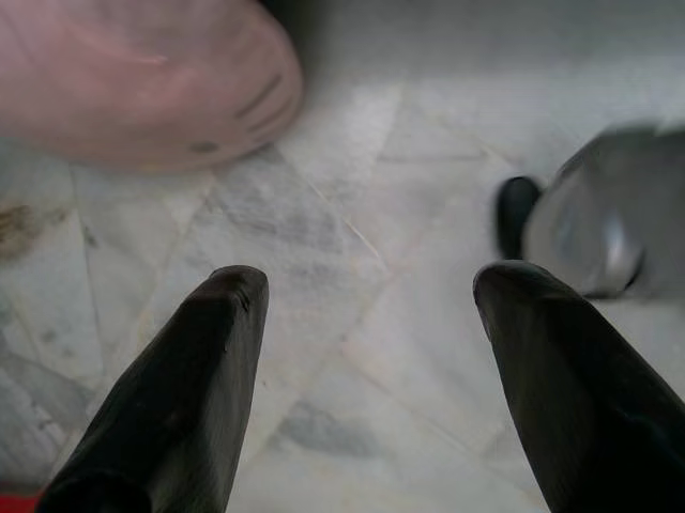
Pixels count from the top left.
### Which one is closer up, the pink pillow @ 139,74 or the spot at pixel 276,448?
the pink pillow @ 139,74

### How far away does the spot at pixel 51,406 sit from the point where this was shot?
86.4 cm

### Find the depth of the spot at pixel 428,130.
57.8 cm

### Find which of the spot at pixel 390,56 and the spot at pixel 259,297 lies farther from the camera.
the spot at pixel 390,56

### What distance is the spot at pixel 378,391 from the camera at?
65.2 cm

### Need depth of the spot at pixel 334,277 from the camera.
64.1 cm

